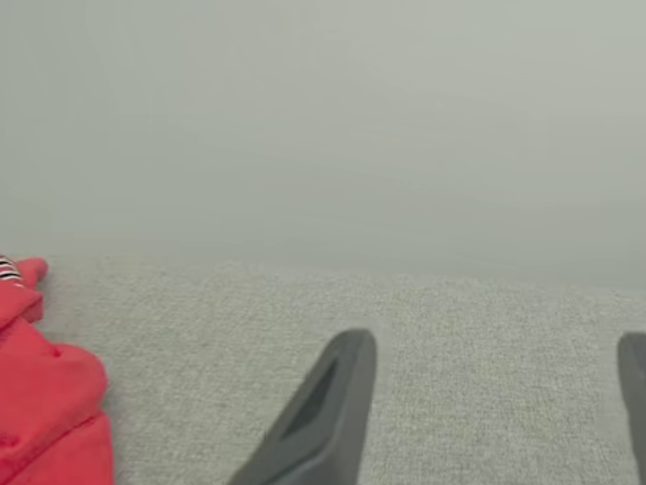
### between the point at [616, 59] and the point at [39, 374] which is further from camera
point at [616, 59]

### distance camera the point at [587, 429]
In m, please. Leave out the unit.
0.234

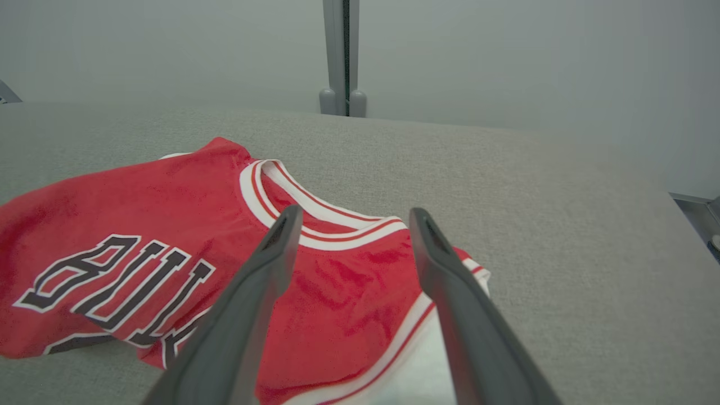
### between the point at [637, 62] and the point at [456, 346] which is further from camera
point at [637, 62]

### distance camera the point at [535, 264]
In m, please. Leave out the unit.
0.229

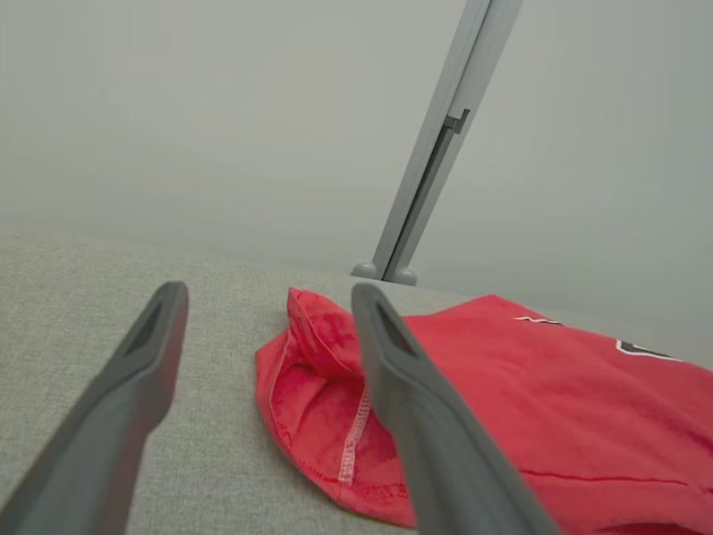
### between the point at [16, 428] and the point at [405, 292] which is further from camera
point at [405, 292]

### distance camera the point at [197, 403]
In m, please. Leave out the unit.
0.224

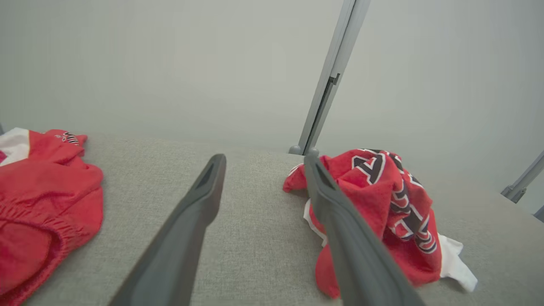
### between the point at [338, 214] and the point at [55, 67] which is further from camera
point at [55, 67]

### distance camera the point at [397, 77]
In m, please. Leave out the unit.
0.651

